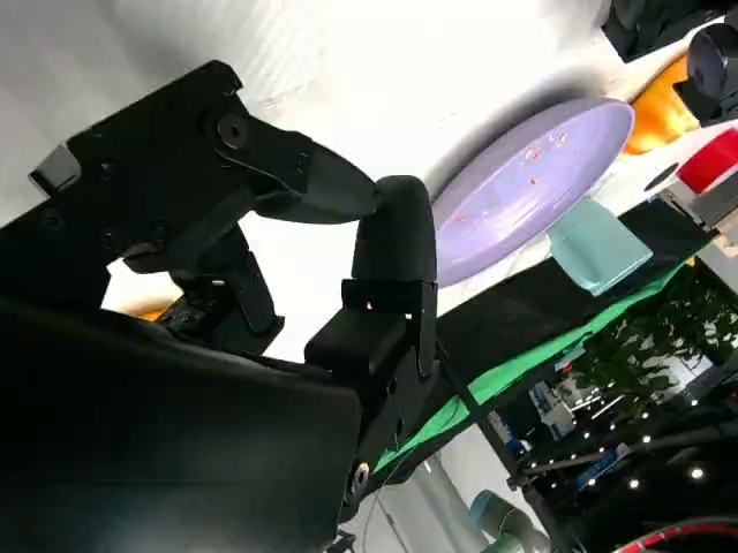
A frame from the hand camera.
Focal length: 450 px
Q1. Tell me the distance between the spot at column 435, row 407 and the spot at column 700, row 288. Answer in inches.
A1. Approximately 133.2 in.

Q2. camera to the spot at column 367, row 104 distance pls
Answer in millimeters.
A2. It's about 197 mm away.

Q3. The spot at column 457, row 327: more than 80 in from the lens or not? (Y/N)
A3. N

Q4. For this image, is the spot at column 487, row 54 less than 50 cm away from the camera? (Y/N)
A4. Y

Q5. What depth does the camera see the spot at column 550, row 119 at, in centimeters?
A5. 25.9 cm, roughly.

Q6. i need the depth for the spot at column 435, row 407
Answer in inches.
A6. 35.4 in, roughly.

